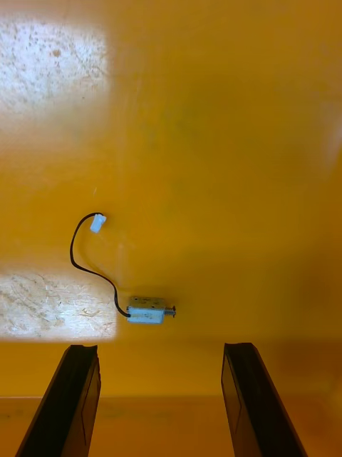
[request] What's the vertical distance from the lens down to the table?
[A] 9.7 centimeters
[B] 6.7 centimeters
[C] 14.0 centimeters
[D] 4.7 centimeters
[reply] C
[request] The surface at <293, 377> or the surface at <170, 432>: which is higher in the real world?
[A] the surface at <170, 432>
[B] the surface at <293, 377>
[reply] A
